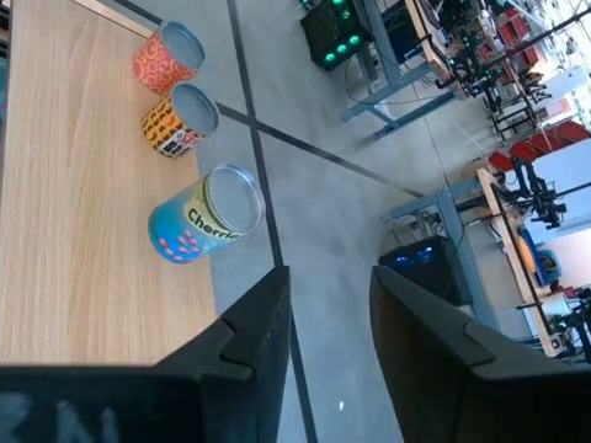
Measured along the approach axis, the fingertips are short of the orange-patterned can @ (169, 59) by 36.5 cm.
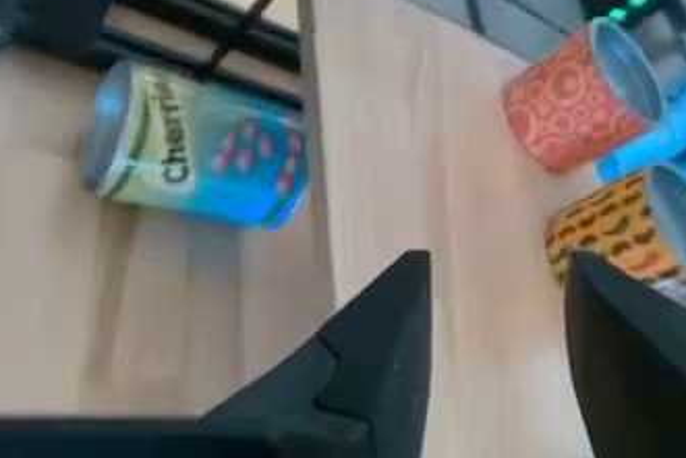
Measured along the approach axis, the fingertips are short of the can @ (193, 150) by 20.9 cm.
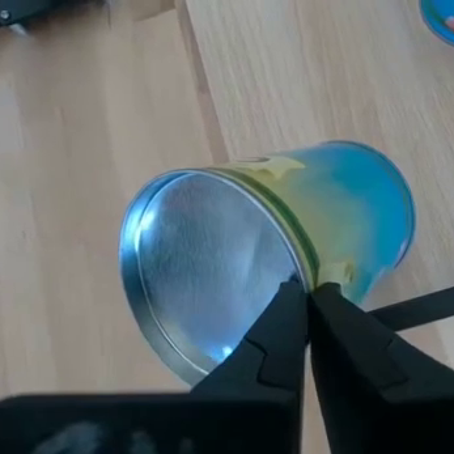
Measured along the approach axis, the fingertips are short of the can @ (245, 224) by 1.5 cm.
